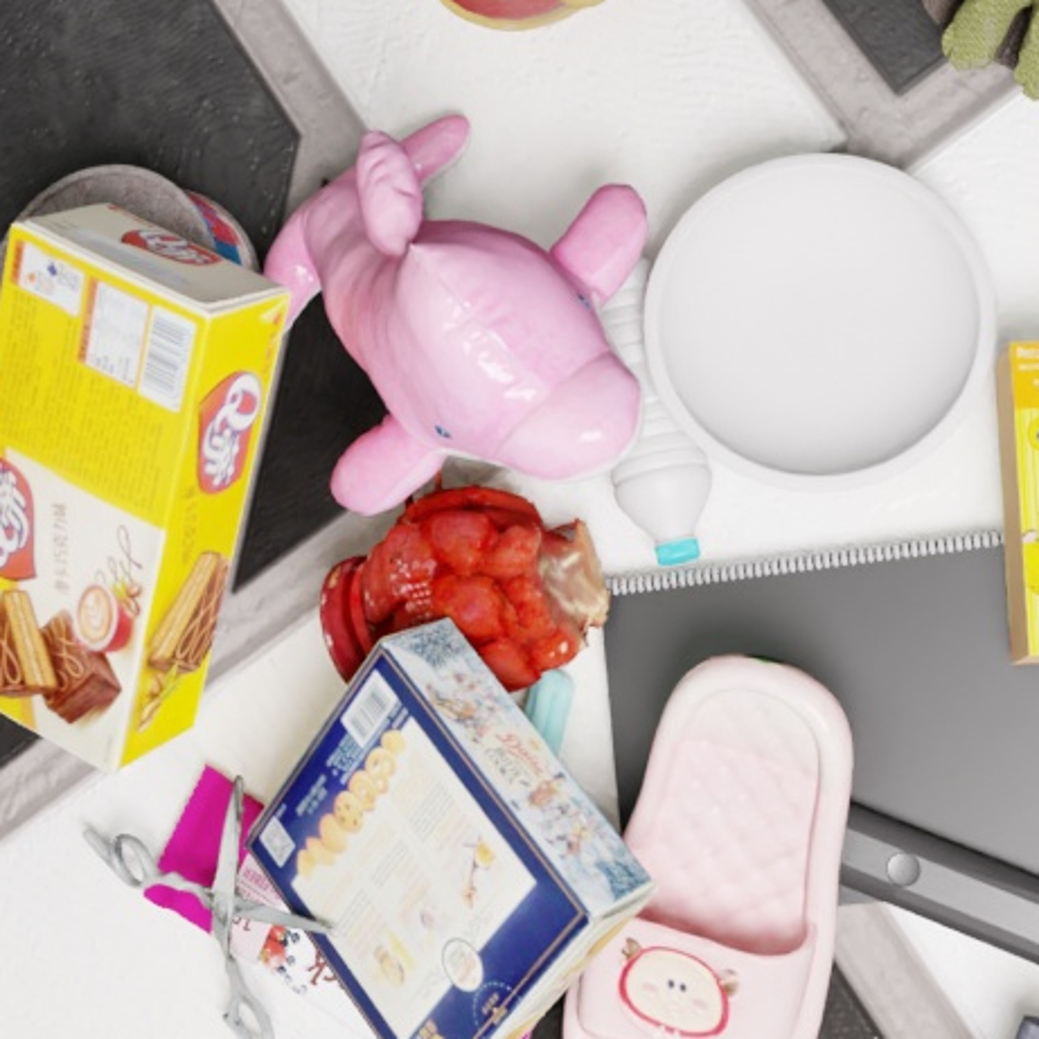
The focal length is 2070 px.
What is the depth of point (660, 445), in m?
0.89
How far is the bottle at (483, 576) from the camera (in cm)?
90.2
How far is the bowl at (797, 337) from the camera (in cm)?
89.6
